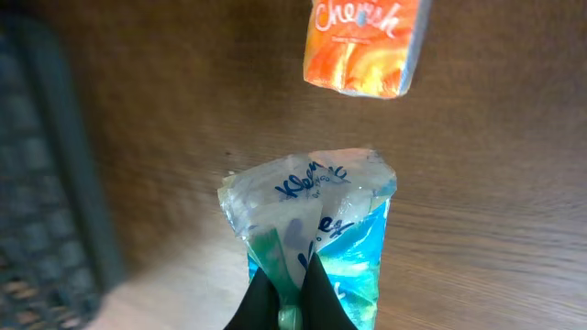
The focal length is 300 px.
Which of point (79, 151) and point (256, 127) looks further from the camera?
point (79, 151)

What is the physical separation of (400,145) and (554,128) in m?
0.070

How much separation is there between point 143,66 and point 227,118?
0.087 meters

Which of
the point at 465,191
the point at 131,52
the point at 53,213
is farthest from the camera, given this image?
the point at 53,213

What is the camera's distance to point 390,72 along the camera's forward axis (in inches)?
5.42

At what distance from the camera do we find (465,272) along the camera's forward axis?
18.3cm

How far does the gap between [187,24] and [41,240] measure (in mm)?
247

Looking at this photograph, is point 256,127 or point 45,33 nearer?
point 256,127

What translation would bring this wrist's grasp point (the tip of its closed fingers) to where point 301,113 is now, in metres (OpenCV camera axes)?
(0.006, -0.068, 0.098)

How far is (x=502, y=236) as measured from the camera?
167 mm

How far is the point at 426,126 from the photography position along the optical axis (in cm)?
16.4

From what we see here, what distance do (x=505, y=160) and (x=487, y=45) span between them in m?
0.059

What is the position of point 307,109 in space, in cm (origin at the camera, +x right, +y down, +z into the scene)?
(0.9, -3.6, 19.1)

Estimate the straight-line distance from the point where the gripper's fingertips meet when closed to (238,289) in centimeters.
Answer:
21.7

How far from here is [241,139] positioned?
0.222 metres

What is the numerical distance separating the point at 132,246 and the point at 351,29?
1.110 ft

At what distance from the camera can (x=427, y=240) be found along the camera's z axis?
0.613 ft

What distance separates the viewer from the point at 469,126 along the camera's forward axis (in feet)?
0.508

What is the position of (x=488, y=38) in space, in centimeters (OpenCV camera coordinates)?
(9.2, -6.0, 13.9)

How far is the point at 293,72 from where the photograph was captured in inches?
7.34

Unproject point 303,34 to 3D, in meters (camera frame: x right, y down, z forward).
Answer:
(0.005, -0.078, 0.175)

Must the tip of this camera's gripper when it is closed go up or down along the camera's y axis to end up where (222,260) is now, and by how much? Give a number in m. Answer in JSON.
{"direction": "down", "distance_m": 0.057}

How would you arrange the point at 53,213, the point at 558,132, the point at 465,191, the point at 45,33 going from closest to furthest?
1. the point at 558,132
2. the point at 465,191
3. the point at 45,33
4. the point at 53,213

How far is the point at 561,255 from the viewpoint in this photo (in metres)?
0.157

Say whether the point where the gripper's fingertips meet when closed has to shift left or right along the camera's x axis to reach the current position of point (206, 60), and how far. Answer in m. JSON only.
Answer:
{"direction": "left", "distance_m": 0.061}

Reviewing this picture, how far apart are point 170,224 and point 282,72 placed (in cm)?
19.9

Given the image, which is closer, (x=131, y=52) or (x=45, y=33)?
(x=131, y=52)
